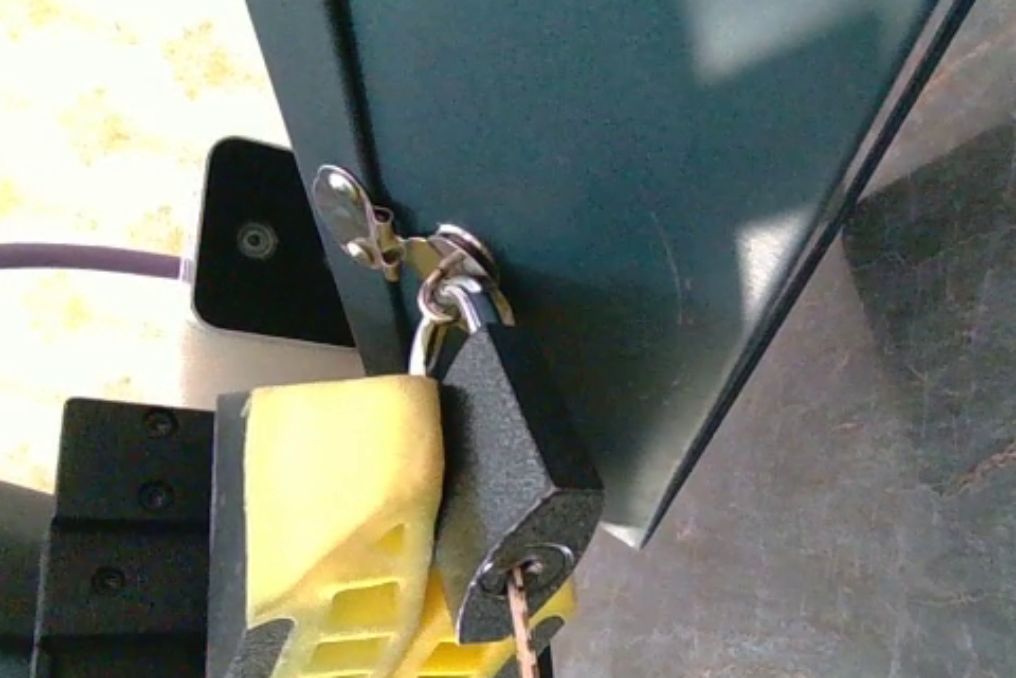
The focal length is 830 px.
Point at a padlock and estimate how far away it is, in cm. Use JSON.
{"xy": [519, 511], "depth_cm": 9.2}
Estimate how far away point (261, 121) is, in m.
0.66
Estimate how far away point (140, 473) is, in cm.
15.6
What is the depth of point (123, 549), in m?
0.15
